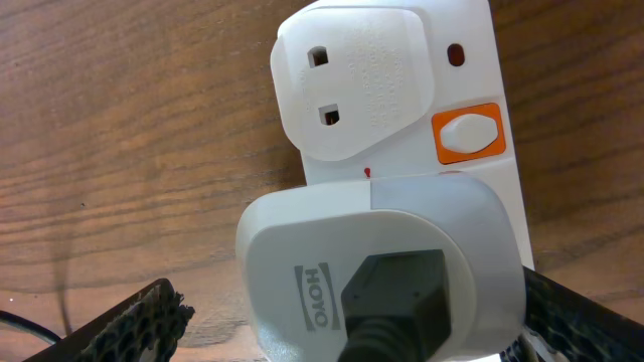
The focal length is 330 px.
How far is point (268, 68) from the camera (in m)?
0.13
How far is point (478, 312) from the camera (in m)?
0.07
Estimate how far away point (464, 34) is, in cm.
9.4
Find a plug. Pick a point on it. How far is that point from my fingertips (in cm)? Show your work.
Where the fingertips would meet: at (318, 299), depth ≈ 9.5 cm
Plug: at (352, 60), depth ≈ 9.7 cm
Ahead = object depth − fingertip depth = 9.7 − 9.5 = 0.2 cm
Right of the fingertips ≈ 1.0 cm
Down from the fingertips ≈ -7.0 cm
Total distance = √(ahead² + right² + down²) = √(0.2² + 1.0² + (-7.0)²) = 7.1 cm
